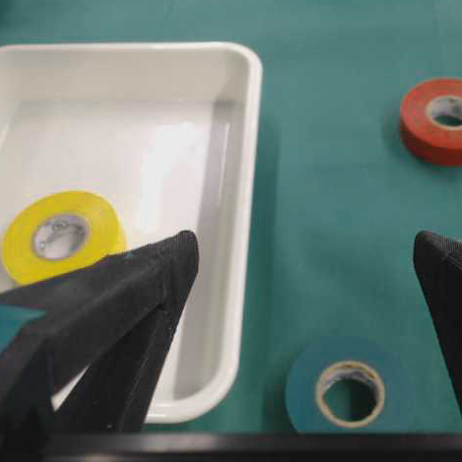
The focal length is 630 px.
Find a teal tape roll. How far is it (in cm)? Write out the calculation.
Pixel: (335, 359)
Endpoints: (287, 384), (411, 384)
Size in pixels = 411 − 287 = 124 px
Actual size ≈ 6.8 cm
Depth = focal length × actual size ÷ size in pixels = 630 × 6.8 ÷ 124 = 34.5 cm
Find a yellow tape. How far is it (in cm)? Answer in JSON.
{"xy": [70, 230], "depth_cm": 42.2}
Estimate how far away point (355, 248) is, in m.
0.42
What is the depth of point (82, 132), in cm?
49.1
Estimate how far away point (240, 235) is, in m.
0.38
